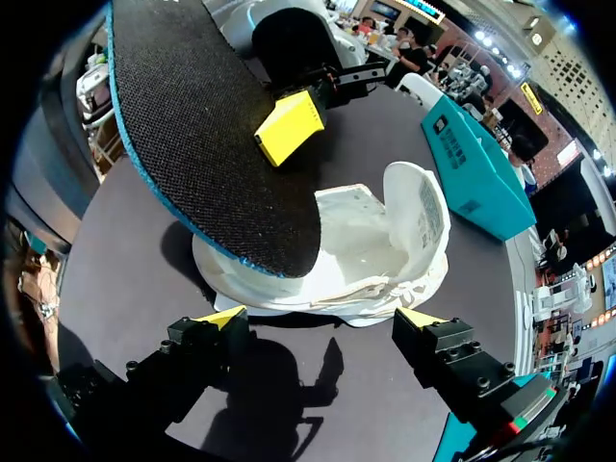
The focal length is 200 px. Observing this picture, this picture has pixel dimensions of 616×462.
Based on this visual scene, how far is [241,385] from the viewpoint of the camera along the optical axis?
15.5 centimetres

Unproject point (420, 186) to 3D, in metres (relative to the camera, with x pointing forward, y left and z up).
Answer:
(0.107, -0.058, 0.030)

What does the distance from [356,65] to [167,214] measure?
0.841ft

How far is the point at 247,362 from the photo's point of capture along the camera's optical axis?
0.554ft

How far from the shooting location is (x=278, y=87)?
0.456 ft

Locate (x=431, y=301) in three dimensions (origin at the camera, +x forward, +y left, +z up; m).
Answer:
(0.266, -0.168, -0.099)

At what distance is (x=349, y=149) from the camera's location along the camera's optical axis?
34.5cm

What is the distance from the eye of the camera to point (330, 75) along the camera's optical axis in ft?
0.39

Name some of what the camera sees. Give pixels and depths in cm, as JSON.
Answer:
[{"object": "shoe", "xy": [385, 242], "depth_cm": 17.9}, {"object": "insole", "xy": [202, 125], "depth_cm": 5.3}]

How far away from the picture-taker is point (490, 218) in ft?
1.18

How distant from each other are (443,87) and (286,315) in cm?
559.8

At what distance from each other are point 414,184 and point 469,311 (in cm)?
32.5

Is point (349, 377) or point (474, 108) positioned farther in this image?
point (474, 108)

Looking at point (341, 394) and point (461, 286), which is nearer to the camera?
point (341, 394)

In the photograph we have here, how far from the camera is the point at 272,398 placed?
0.518ft

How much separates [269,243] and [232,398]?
19.1 centimetres

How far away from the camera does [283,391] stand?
16.5 centimetres

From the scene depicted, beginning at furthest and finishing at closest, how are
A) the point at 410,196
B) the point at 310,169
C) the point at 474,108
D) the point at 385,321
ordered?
the point at 474,108 > the point at 310,169 > the point at 385,321 > the point at 410,196
